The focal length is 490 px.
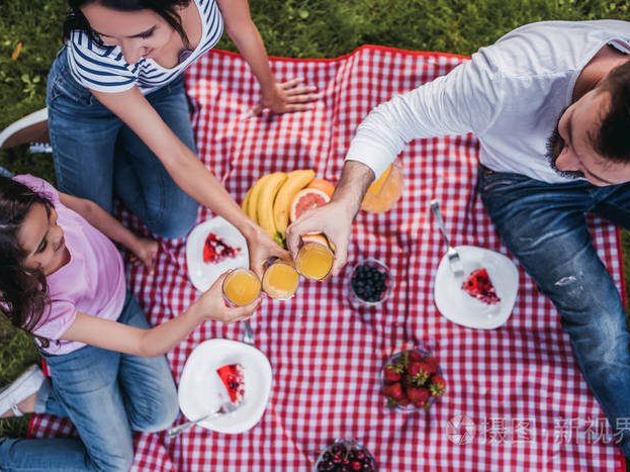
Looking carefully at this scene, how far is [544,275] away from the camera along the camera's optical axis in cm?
198

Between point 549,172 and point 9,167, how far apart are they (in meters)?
2.57

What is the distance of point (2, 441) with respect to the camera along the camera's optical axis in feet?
7.35

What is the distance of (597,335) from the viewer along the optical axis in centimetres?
196

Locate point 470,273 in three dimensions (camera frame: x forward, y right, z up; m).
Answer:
(2.16, 0.69, -0.16)

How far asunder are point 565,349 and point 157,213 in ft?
6.24

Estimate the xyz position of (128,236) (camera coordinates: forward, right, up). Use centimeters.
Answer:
(221, -84, 0)

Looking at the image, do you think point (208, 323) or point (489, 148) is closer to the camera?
point (489, 148)

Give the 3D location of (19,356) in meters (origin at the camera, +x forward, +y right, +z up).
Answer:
(2.42, -1.45, -0.59)

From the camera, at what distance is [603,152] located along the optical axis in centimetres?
131

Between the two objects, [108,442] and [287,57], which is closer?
[108,442]

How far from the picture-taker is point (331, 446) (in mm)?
2100

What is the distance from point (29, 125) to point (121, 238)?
30.7 inches

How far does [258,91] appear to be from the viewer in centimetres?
246

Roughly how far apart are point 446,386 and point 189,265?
1.27m

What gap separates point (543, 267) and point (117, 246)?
190cm

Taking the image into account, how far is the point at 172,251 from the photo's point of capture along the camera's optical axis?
7.65ft

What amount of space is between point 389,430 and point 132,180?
5.30 ft

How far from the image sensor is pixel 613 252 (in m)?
2.19

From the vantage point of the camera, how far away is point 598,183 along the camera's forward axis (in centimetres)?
147
